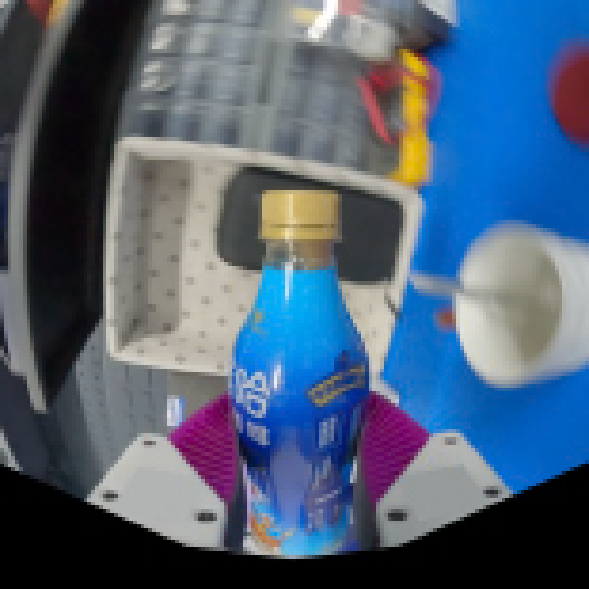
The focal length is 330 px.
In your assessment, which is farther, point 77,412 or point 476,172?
point 77,412

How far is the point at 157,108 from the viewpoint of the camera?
1.153 ft

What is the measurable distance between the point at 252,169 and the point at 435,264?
0.746 feet

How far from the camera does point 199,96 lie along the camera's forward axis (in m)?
0.362

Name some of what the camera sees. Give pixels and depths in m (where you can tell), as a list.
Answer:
- white cup (537, 298)
- pale tray (191, 252): 0.407 m

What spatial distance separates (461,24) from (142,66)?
0.417 meters

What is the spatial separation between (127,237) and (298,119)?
0.268 m

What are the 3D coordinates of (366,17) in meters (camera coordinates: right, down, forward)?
(0.099, -0.367, 0.319)

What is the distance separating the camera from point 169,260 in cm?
40.3

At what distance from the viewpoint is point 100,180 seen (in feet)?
1.555

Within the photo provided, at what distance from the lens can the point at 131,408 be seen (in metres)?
0.664

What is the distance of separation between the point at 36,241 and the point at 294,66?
1.286 feet

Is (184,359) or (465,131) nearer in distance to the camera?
(465,131)

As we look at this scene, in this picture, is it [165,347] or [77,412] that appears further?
[77,412]

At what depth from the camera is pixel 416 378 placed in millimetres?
370

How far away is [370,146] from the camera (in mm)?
419

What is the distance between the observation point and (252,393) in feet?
0.328

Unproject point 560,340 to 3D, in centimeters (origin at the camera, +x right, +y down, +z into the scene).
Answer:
(12.5, 2.6, 11.7)
